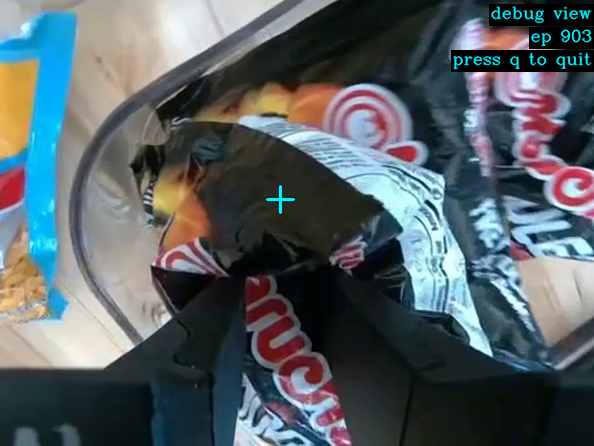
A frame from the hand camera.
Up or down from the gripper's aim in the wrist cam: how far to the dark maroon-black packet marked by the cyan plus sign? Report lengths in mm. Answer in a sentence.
That's 25 mm up, gripper frame.
